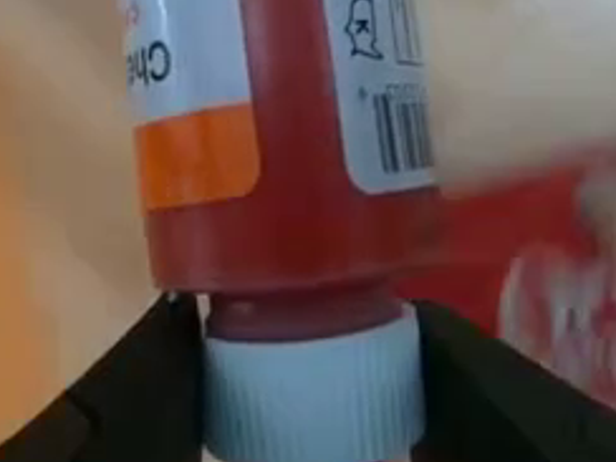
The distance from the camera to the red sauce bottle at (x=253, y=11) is 9 cm.
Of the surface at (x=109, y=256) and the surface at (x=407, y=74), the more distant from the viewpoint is the surface at (x=109, y=256).
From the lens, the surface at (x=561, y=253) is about 18 cm away.
